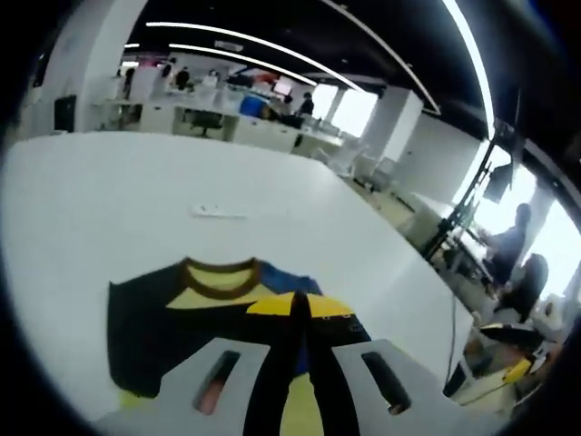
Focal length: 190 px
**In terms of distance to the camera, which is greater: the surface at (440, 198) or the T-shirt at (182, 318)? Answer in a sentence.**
Of the surface at (440, 198) and the T-shirt at (182, 318), the more remote from the camera is the surface at (440, 198).

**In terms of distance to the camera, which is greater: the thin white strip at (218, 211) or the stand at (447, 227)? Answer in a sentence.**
Of the thin white strip at (218, 211) and the stand at (447, 227), the more remote from the camera is the stand.

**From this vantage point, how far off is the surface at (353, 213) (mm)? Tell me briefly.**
The surface at (353, 213) sits 706 millimeters from the camera.

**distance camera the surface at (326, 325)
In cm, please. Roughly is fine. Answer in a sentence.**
In this image, the depth of the surface at (326, 325) is roughly 7 centimeters.

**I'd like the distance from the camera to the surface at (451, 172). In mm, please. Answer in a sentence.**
The camera sees the surface at (451, 172) at a depth of 3374 millimeters.

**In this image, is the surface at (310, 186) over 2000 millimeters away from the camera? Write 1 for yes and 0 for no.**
0

